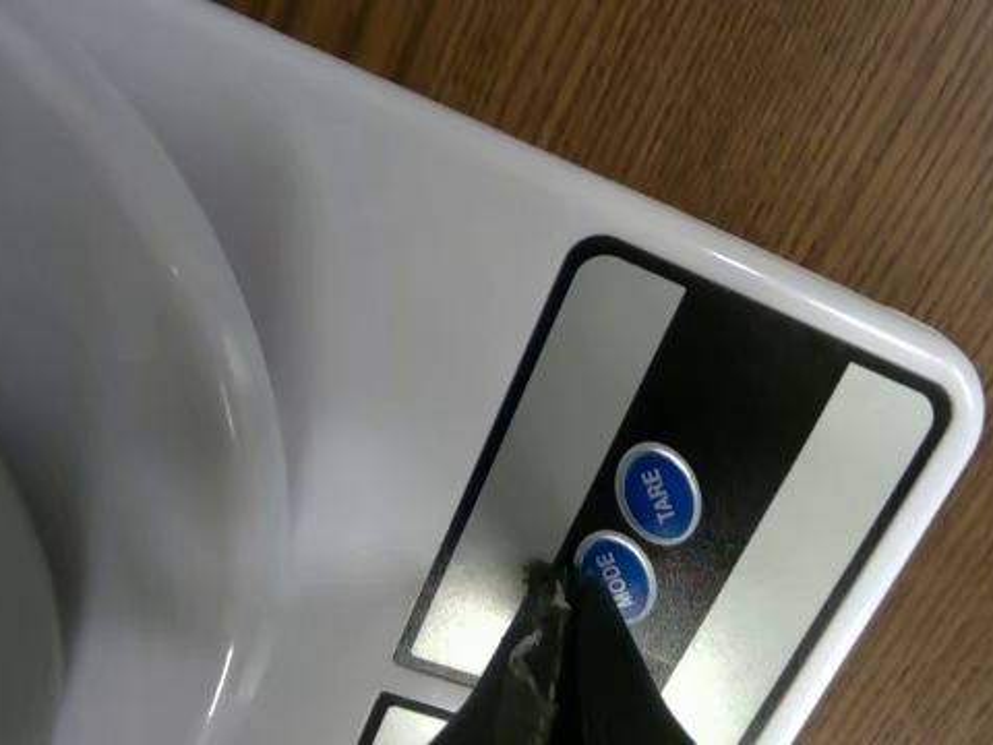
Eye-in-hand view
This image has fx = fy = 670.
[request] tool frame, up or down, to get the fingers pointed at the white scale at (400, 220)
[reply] Up.
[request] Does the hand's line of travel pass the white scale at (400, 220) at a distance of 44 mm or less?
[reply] Nope.
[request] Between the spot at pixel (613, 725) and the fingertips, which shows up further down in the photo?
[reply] The spot at pixel (613, 725).
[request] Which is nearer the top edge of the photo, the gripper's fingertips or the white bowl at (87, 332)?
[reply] The white bowl at (87, 332).
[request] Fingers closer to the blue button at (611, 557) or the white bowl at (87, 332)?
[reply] The blue button.
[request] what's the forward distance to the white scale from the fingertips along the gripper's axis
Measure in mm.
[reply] Around 12 mm.
